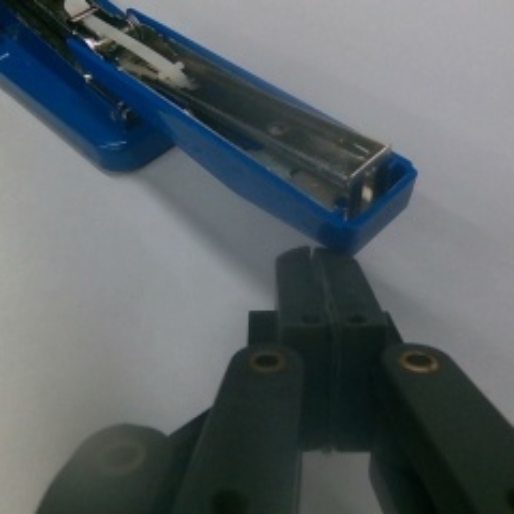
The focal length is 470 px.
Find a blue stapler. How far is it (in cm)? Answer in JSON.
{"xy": [133, 91], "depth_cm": 13.2}
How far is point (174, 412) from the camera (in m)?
0.112
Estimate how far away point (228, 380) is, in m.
0.066
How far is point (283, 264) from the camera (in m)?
0.097
